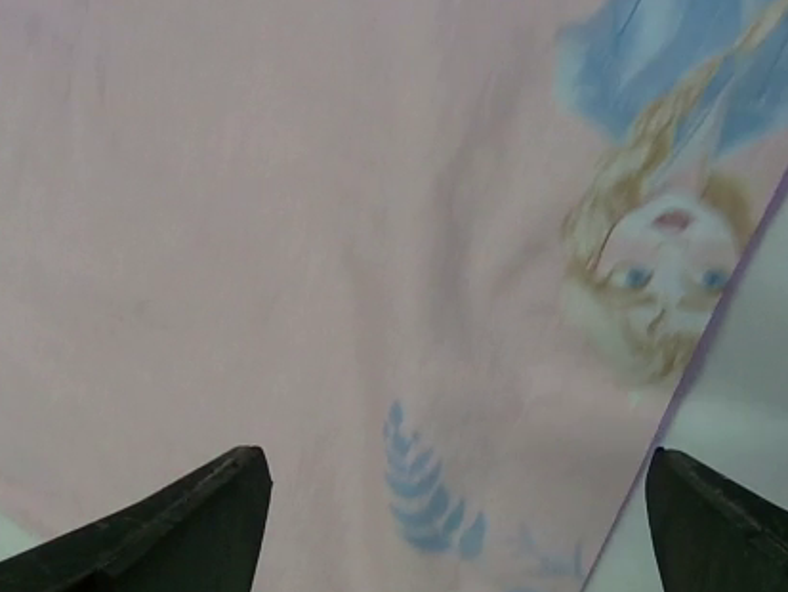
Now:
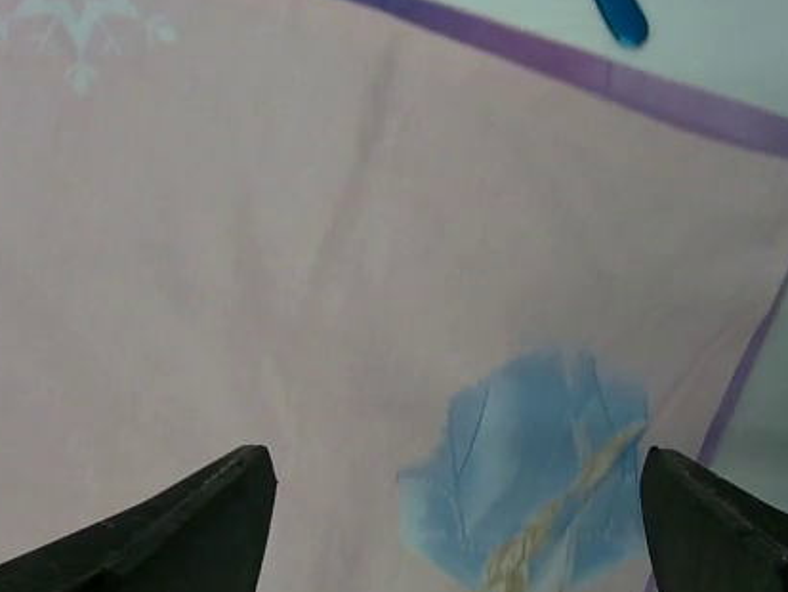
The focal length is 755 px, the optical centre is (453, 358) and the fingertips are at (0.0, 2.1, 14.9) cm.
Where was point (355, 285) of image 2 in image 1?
out of view
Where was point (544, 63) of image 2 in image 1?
out of view
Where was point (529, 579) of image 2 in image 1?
[674, 143]
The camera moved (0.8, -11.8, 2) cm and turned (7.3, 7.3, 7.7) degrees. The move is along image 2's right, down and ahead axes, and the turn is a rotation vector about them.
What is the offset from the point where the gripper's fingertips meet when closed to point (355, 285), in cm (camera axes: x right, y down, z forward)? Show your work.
In image 1: out of view, so can't triangulate
Depth ≈ 24.4 cm
Right of the camera = (x - centre x) × depth / focal length = (355 - 453) × 24.4 / 755 = -3.2 cm
Down from the camera = (y - centre y) × depth / focal length = (285 - 358) × 24.4 / 755 = -2.4 cm
Offset = (right, down, depth) - fingertips = (-3.2, -2.4, 24.4) - (0.0, 2.1, 14.9) = (-3.2, -4.5, 9.5) cm
If I closed now, would that point be between the fingertips? no
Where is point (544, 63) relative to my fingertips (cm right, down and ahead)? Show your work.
In image 1: out of view, so can't triangulate
Depth ≈ 23.3 cm
Right of the camera = (x - centre x) × depth / focal length = (544 - 453) × 23.3 / 755 = 2.8 cm
Down from the camera = (y - centre y) × depth / focal length = (63 - 358) × 23.3 / 755 = -9.1 cm
Offset = (right, down, depth) - fingertips = (2.8, -9.1, 23.3) - (0.0, 2.1, 14.9) = (2.8, -11.2, 8.4) cm
If I closed now, would that point be between the fingertips? no
